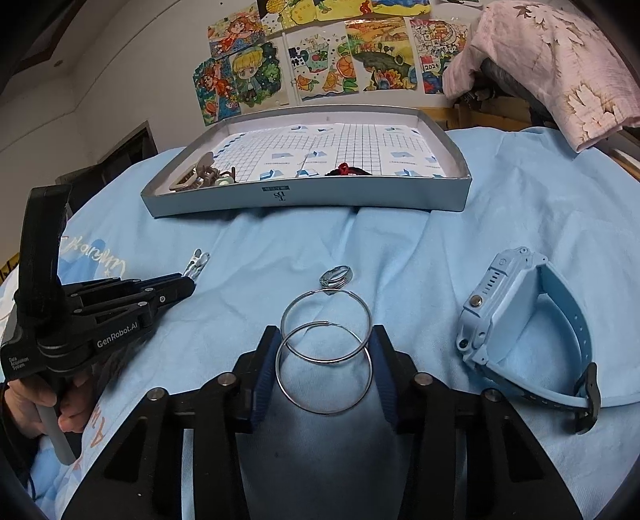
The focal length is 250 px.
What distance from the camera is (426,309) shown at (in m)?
0.107

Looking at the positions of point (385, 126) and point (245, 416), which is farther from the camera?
point (385, 126)

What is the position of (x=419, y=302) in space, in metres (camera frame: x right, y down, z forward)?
(0.047, 0.016, 0.112)

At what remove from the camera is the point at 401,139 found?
0.291 metres

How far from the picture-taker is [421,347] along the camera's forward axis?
3.63 inches

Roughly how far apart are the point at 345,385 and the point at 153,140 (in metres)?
1.761

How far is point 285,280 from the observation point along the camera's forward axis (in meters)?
0.147

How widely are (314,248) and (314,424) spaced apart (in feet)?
0.377

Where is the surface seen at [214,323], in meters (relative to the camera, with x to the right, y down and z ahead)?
(-0.061, 0.030, 0.128)

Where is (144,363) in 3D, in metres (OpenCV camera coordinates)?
(-0.105, 0.055, 0.110)

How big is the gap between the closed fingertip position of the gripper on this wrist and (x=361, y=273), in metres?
0.042

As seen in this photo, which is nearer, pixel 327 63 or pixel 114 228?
pixel 114 228

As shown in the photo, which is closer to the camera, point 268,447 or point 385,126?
point 268,447

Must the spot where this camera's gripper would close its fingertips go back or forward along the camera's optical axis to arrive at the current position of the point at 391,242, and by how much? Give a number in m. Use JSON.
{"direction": "forward", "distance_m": 0.034}

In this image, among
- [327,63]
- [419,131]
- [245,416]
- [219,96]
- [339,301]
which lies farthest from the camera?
[219,96]

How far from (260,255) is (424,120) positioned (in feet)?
1.041

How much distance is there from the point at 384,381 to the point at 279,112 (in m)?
0.424

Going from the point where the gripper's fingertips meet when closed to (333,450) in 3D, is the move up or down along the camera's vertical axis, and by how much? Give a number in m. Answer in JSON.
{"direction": "down", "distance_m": 0.029}

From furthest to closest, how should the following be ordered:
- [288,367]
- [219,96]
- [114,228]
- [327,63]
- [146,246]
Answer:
1. [219,96]
2. [327,63]
3. [114,228]
4. [146,246]
5. [288,367]

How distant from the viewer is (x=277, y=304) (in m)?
0.131

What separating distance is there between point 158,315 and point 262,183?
132 millimetres

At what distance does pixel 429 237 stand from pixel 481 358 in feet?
0.327

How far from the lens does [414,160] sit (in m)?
0.248

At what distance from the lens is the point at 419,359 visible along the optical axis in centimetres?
8.9

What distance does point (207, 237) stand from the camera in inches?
8.30

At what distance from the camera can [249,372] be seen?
0.267ft

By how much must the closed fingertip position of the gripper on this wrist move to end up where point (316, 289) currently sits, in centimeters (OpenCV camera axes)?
(-0.4, -2.5, 0.8)
